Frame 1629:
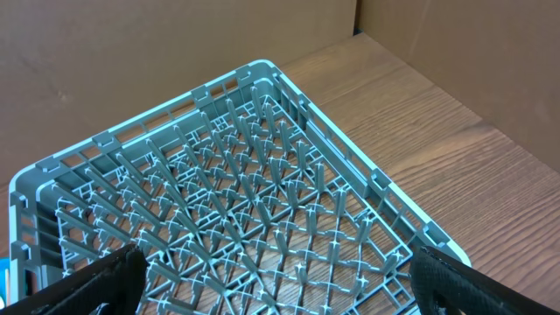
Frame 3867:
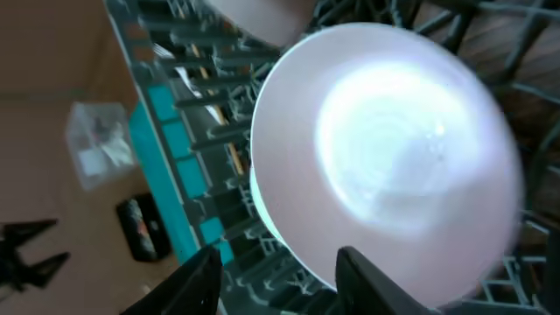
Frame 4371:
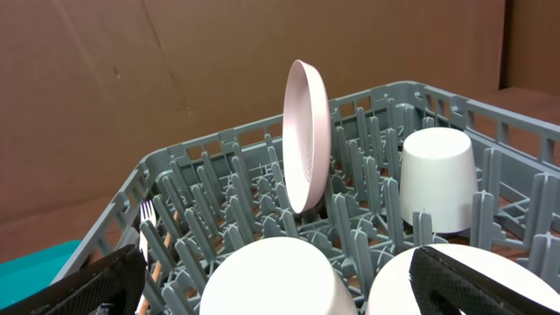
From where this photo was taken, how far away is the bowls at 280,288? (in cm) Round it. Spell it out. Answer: Eighteen centimetres
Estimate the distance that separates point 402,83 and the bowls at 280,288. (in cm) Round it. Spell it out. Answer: Forty-two centimetres
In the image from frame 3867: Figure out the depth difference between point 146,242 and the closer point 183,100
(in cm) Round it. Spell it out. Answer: Forty-four centimetres
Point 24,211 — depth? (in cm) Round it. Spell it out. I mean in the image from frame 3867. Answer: Eighty-six centimetres
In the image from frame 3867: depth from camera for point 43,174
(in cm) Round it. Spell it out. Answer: Ninety centimetres
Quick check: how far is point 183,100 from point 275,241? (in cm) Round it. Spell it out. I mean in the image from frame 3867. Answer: Twenty-two centimetres
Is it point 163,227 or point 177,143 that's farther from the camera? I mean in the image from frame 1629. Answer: Point 177,143
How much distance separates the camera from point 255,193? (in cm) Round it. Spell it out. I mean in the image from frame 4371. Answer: Forty-eight centimetres
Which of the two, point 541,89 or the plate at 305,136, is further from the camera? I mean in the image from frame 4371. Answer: Point 541,89
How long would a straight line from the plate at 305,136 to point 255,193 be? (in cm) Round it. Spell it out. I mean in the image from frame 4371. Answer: Fifteen centimetres
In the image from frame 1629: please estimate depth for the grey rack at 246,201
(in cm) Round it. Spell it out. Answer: Forty-nine centimetres
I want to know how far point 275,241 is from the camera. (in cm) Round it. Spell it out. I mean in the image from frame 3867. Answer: Thirty-nine centimetres
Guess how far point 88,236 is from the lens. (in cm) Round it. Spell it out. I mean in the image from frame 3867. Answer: Ninety-six centimetres
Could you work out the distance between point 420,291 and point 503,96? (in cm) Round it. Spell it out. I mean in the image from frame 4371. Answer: Sixty-eight centimetres
